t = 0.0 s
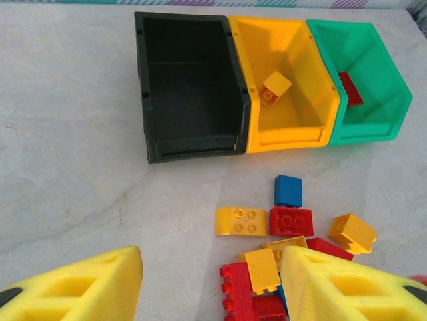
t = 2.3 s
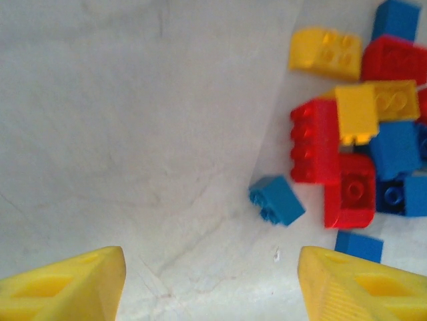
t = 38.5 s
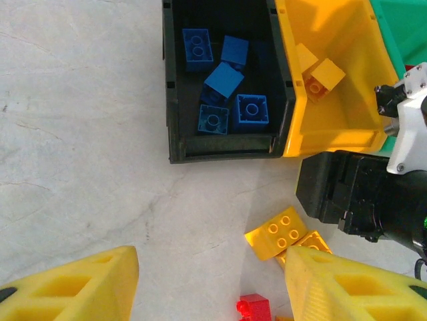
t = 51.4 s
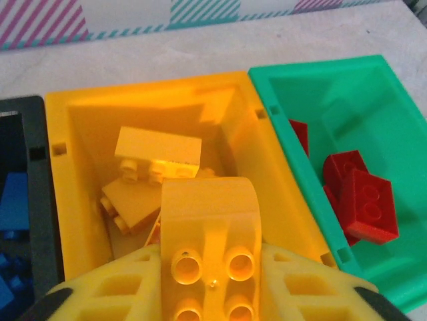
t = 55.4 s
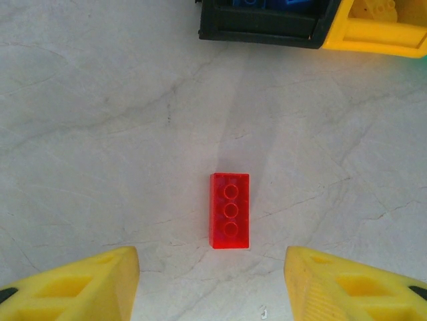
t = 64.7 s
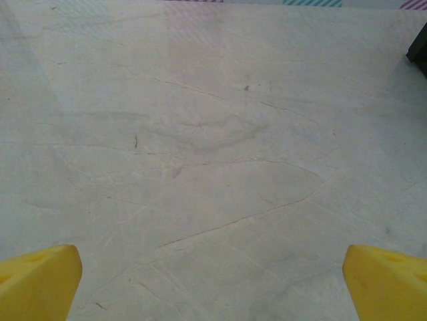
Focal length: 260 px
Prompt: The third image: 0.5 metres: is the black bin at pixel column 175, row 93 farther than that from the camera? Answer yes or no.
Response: no

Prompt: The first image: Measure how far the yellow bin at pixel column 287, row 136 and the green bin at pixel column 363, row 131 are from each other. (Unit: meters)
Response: 0.124 metres

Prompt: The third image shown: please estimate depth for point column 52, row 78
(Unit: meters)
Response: 0.297 metres

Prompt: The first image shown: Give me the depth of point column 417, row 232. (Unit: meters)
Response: 0.368 metres

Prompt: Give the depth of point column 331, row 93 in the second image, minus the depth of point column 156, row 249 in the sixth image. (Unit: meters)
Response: 0.051 metres

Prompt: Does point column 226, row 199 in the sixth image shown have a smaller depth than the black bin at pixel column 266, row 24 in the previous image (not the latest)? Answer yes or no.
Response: yes

